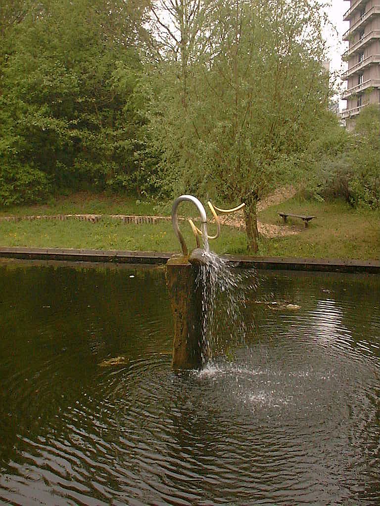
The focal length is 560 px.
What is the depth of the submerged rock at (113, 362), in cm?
709.8
